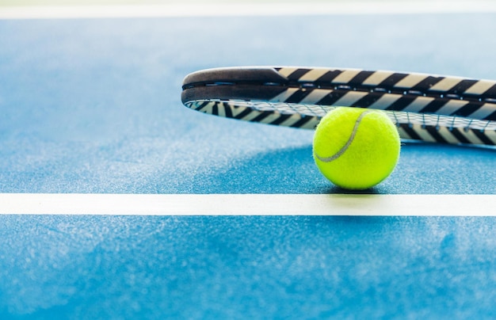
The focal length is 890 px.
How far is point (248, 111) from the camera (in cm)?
84.3
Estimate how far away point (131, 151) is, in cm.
83.7
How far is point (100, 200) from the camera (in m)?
0.719
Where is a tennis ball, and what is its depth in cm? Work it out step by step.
Position in the image: (356, 147)
Edges: (313, 144), (398, 150)
Size in the image = √((398 − 313)² + (150 − 144)²) = 85 px
Actual size ≈ 6.7 cm
Depth = focal length × actual size / size in the image = 890 × 6.7 / 85 = 70.2 cm
